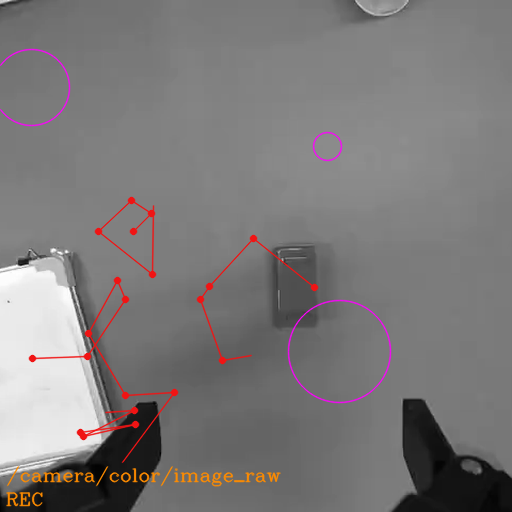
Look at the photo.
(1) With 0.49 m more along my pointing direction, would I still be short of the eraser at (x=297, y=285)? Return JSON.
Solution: {"answer": false}
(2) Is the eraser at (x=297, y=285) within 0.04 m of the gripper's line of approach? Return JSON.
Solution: {"answer": true}
